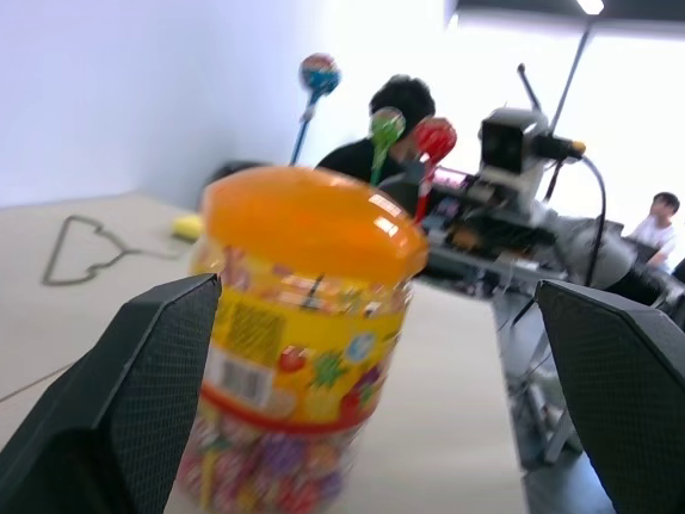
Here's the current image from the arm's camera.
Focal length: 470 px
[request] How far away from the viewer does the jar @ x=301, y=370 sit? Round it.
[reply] Approx. 25 centimetres
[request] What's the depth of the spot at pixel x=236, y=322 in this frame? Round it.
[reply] Approx. 25 centimetres
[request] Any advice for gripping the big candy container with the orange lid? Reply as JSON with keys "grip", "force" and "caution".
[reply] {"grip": "close both jaws around the sides of the body", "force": "moderate, enough to stop slipping without denting the plastic", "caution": "keep it upright and don't knock the lollipops standing above the lid"}
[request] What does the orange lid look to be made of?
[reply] Shiny plastic
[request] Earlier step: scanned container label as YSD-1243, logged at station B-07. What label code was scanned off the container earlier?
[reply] The scanned label code was YSD-1243.
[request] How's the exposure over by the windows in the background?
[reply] Overexposed, blown out to white
